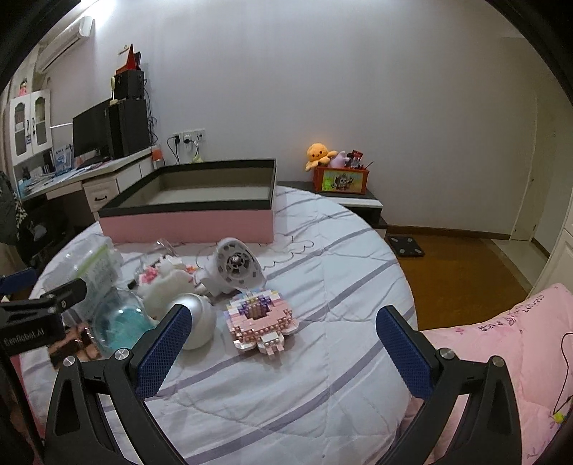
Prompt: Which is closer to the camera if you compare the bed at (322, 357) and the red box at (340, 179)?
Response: The closer one is the bed.

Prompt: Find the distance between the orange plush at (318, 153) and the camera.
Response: The camera is 46.5 inches from the orange plush at (318, 153).

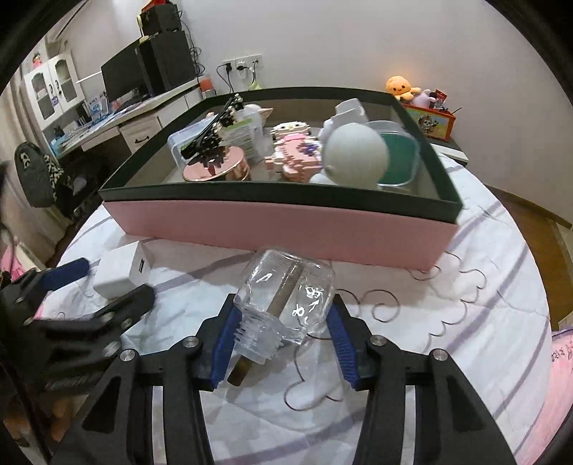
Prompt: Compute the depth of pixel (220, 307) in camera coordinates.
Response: 5.1 inches from the camera.

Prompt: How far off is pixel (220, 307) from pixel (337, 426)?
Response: approx 3.8 inches

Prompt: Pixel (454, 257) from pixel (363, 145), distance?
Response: 4.1 inches

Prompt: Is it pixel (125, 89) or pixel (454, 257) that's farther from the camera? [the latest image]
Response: Pixel (125, 89).

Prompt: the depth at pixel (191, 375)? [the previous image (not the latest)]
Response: It's about 5.1 inches away.

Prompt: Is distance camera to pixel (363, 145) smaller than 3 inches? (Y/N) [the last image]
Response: N

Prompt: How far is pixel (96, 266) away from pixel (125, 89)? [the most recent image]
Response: Roughly 63.0 inches in a straight line.

